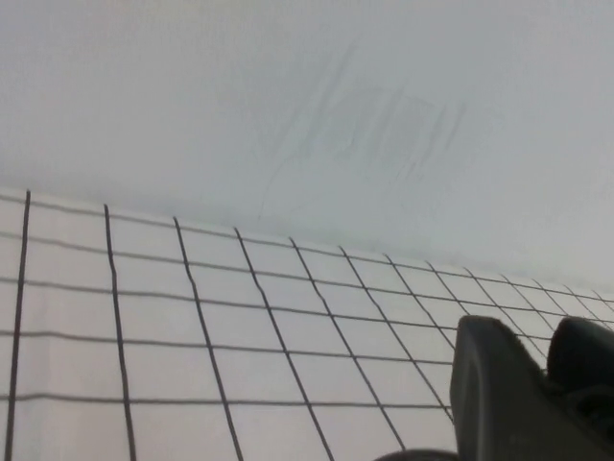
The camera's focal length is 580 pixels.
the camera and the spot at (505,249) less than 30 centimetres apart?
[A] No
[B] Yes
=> A
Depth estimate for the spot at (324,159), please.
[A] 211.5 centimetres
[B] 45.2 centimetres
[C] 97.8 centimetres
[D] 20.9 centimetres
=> B
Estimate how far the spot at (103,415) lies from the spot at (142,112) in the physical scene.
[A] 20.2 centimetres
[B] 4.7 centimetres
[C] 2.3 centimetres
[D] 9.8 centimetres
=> A
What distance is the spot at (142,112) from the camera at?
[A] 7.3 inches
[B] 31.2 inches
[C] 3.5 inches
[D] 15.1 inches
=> D
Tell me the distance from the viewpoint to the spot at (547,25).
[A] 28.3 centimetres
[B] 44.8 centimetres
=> B
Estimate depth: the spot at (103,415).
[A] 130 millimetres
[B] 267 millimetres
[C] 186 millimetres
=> B
